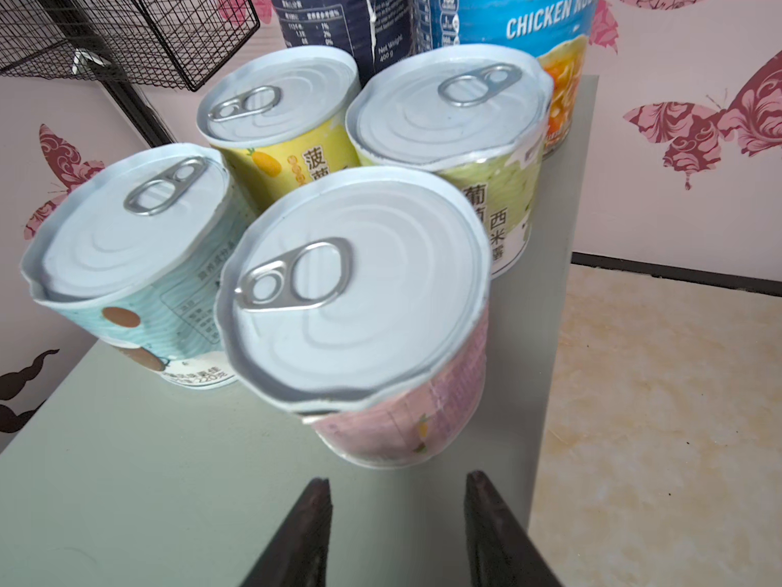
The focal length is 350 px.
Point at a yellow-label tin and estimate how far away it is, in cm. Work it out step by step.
Position in the image: (271, 114)
Edge pixels: (222, 152), (359, 88)
Size in the image = √((359 − 222)² + (152 − 88)²) = 151 px
Physical size ≈ 6.2 cm
Depth = focal length × physical size ÷ size in the image = 350 × 6.2 ÷ 151 = 14.4 cm
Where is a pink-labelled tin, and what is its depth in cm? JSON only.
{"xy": [353, 303], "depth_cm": 8.8}
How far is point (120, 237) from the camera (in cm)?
11.9
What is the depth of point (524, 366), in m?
0.133
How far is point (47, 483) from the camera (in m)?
0.139
